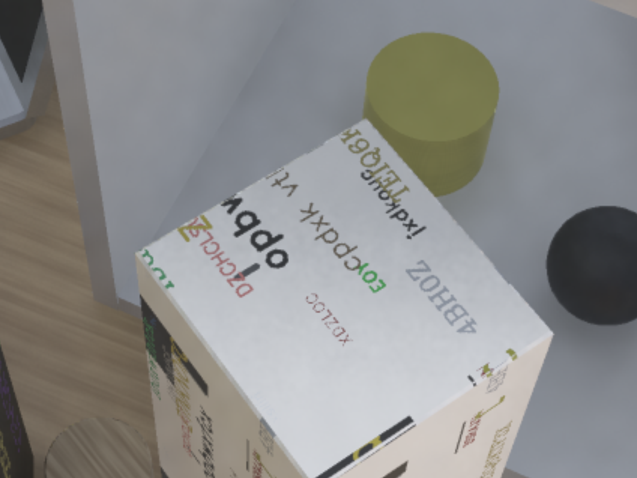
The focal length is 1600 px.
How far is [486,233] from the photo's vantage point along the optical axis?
60.1 centimetres

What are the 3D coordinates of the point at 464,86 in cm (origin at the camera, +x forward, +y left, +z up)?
(58.7, -5.4, 5.6)

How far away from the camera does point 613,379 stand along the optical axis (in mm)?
573

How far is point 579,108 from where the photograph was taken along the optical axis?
0.632m

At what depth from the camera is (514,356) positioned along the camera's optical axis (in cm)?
35.8

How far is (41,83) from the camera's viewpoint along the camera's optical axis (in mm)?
606

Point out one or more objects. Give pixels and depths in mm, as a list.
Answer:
- ball (607, 265): 551 mm
- box (332, 379): 353 mm
- cylinder (433, 107): 582 mm

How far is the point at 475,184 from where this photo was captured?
61.2cm

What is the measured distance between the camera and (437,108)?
582mm

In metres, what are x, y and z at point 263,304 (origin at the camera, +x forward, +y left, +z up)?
(0.362, 0.012, -0.015)

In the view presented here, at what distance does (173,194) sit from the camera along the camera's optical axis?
59.8 centimetres
